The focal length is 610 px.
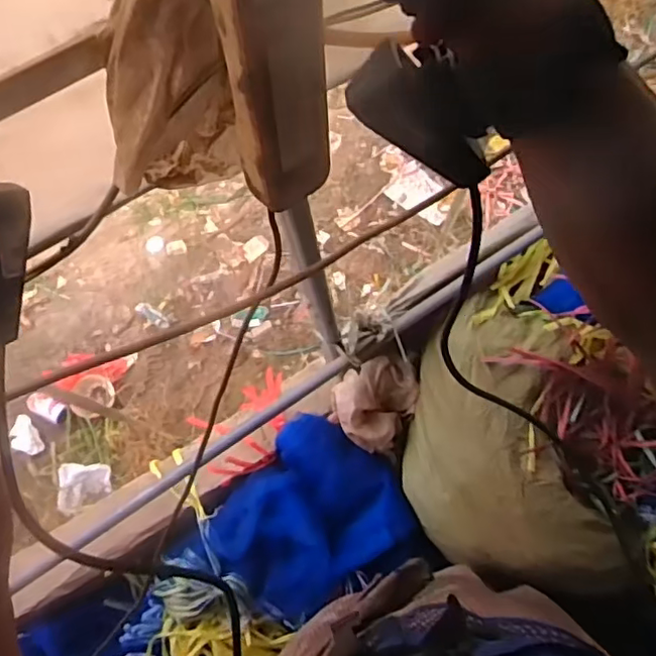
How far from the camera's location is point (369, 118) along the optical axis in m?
0.26

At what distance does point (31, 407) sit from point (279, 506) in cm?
100.8

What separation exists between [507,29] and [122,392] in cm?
191.5

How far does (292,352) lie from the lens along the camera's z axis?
1.95 metres

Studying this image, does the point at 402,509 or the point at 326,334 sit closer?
the point at 326,334

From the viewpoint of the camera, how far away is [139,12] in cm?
41.1

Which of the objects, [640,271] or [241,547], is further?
[241,547]

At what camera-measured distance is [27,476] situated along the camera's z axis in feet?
6.05

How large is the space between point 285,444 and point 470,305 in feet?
1.61

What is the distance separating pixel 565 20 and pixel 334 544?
1224mm

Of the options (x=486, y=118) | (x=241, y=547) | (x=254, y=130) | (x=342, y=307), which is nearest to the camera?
(x=486, y=118)

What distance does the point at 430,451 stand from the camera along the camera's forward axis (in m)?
1.20

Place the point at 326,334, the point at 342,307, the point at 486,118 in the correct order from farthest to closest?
the point at 342,307 → the point at 326,334 → the point at 486,118

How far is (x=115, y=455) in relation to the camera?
1.80 m

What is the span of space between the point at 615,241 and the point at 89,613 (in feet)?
4.55

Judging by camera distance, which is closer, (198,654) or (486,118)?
(486,118)

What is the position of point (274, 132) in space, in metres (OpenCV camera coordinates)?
(-0.035, -0.127, 0.396)

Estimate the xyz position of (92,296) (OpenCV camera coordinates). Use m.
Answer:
(-0.815, -0.110, 2.104)

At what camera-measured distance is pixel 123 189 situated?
0.47 m

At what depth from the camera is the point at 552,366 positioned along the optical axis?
113.9cm

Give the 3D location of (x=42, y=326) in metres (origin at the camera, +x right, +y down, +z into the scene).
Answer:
(-0.956, -0.005, 2.041)

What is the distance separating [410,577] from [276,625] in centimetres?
67.3

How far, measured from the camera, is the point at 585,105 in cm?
23.5
